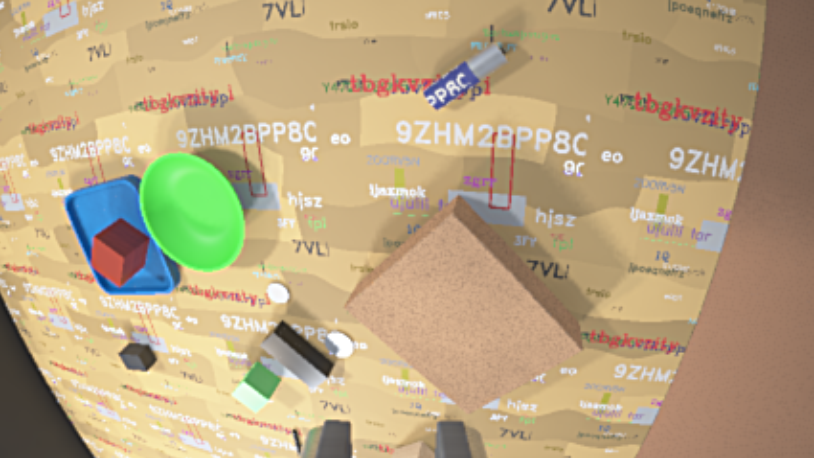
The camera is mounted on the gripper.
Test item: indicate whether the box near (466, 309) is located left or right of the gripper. Right
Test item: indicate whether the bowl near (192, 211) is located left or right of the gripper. Left
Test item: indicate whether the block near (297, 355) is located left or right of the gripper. Left
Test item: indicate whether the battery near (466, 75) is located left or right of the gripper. Right
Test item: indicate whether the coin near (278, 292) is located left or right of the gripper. Left
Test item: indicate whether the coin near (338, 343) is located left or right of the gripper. Left
